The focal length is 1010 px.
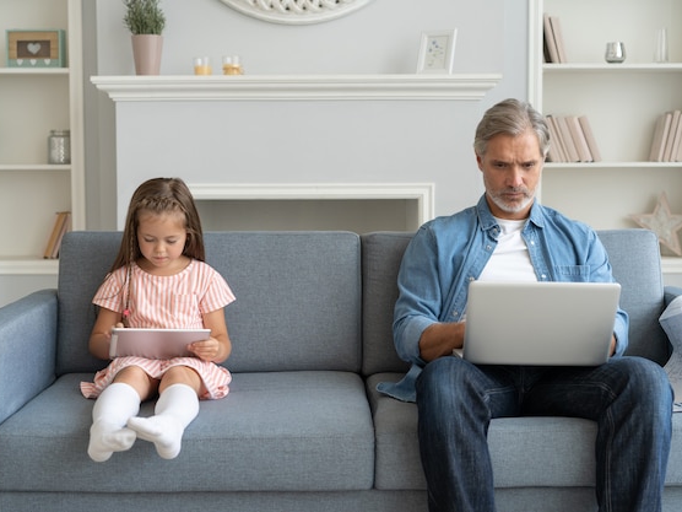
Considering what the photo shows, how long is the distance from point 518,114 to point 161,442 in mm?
1152

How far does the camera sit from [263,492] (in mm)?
2180

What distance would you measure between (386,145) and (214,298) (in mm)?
1670

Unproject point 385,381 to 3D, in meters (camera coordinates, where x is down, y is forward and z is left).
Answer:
(0.32, 2.56, -0.11)

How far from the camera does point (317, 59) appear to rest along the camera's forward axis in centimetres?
415

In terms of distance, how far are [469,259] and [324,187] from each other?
1628mm

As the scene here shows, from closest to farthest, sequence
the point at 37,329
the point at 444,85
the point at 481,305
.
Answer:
the point at 481,305 → the point at 37,329 → the point at 444,85

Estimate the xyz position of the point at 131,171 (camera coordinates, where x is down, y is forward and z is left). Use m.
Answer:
(-0.34, 3.99, 0.83)

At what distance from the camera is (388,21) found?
13.6 ft

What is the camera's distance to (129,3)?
13.2ft

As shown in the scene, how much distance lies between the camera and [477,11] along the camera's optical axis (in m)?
4.14

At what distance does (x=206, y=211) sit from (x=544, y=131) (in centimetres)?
220

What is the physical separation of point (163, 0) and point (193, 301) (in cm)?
200

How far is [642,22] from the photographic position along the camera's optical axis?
181 inches

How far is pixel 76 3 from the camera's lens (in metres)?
4.31

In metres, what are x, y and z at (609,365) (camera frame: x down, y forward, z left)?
(0.24, 2.22, -0.59)

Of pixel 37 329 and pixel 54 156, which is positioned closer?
pixel 37 329

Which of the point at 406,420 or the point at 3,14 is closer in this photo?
the point at 406,420

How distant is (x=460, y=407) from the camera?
2.08 m

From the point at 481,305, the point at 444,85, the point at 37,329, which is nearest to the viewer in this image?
the point at 481,305

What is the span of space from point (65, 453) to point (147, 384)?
265 millimetres

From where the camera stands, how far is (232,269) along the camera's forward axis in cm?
268

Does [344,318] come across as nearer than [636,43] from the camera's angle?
Yes
